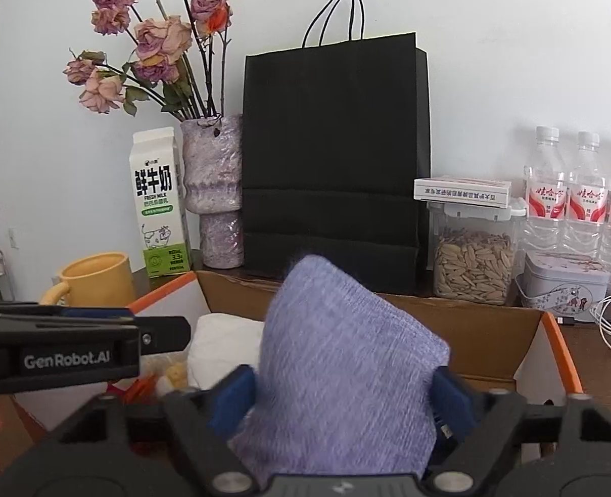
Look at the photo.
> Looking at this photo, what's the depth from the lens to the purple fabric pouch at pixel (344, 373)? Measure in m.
0.131m
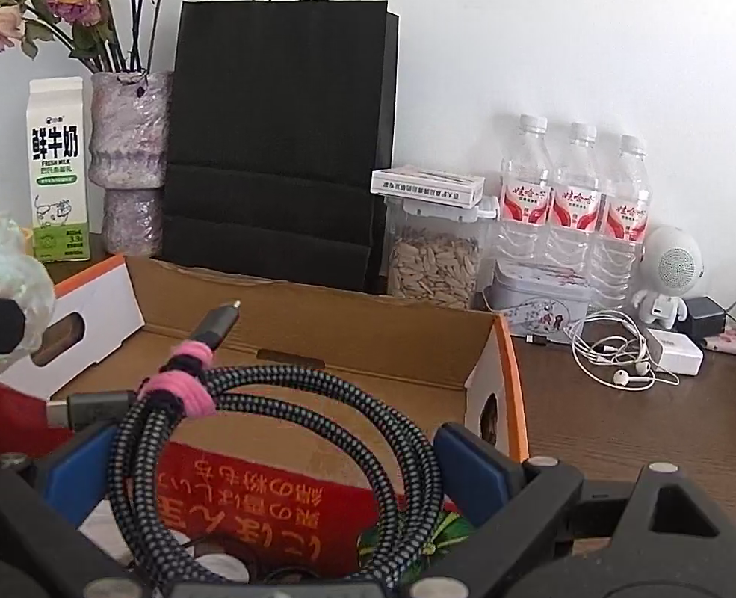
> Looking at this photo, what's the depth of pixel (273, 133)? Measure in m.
0.581m
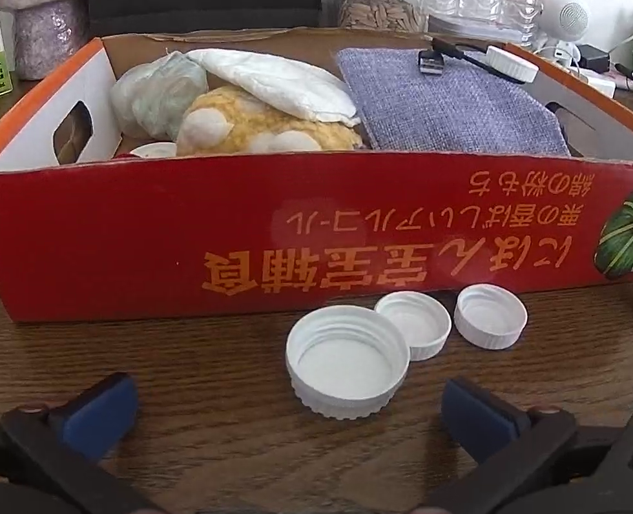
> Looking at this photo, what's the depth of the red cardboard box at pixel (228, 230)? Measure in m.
0.157m
